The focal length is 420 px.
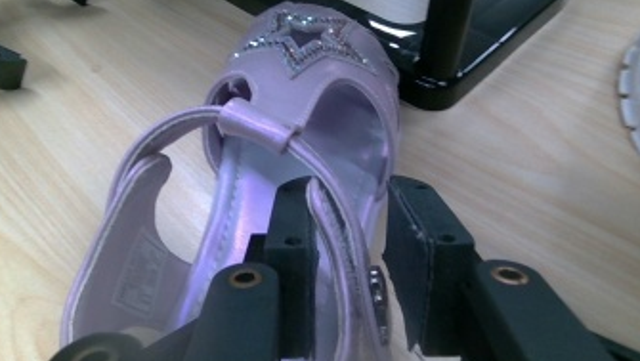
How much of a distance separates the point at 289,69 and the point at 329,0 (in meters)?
0.131

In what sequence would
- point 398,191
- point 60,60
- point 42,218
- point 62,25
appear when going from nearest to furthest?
point 398,191
point 42,218
point 60,60
point 62,25

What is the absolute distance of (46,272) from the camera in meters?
0.143

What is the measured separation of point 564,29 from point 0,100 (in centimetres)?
28.5

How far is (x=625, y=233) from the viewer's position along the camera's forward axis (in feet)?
0.464

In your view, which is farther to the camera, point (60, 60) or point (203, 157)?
point (60, 60)

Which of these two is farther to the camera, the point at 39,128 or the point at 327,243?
the point at 39,128

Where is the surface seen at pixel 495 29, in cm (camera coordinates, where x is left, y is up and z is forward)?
(-8.2, 7.0, 19.4)

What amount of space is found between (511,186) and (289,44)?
0.097 meters

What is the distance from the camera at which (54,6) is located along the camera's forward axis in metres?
0.258

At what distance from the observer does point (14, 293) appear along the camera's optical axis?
139 millimetres

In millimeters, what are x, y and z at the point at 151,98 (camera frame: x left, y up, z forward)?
(80, 39, 197)

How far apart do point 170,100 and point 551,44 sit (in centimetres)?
18.6

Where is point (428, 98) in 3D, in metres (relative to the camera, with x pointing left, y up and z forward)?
(-0.046, 0.035, 0.176)

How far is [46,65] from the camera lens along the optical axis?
219mm

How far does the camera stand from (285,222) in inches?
3.16

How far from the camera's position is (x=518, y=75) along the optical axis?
0.191 meters

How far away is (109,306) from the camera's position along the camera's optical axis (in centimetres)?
9.1

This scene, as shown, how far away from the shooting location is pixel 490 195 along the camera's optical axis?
153mm

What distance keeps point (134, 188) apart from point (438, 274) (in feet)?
0.222

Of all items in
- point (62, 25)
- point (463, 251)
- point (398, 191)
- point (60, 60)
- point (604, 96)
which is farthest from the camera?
point (62, 25)

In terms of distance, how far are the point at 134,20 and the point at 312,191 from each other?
209mm

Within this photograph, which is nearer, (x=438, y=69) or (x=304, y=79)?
(x=304, y=79)
